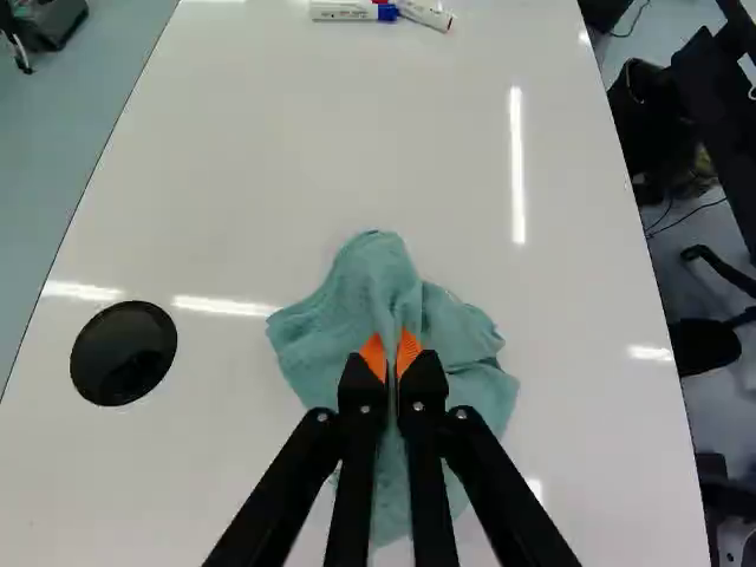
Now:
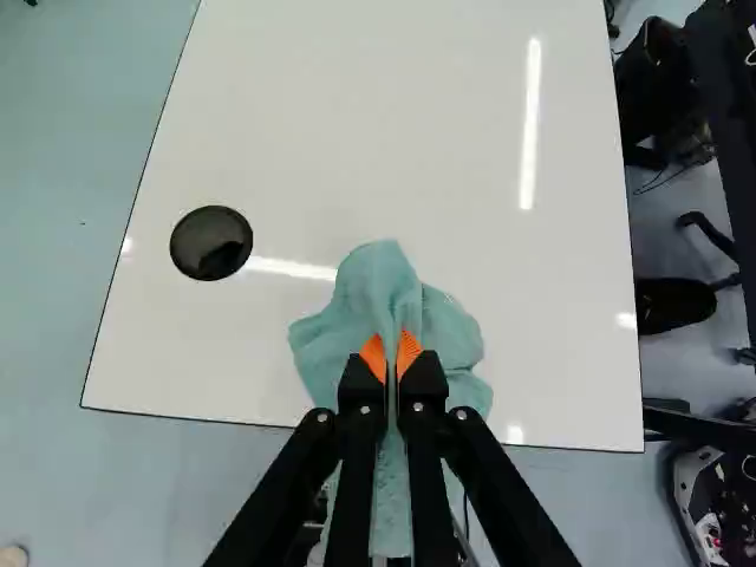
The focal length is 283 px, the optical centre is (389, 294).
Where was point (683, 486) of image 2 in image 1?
[729, 556]
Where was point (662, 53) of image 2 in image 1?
[646, 93]
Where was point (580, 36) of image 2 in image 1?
[570, 82]
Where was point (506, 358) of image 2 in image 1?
hidden
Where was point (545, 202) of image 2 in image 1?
[551, 277]
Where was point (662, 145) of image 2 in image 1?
[655, 181]
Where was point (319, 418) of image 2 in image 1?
on the gripper
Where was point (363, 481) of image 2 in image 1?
on the gripper
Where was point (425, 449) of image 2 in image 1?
on the gripper
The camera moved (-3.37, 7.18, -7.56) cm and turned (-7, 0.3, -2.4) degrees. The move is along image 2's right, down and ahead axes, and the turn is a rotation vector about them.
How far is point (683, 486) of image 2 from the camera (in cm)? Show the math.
Match in image 1: (729, 556)
Lens distortion: too large to triangulate
Depth by eye ≈ 98.2 cm
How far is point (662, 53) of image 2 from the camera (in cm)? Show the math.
Match in image 1: (646, 93)
Lens distortion: too large to triangulate
Depth by eye ≈ 94.0 cm
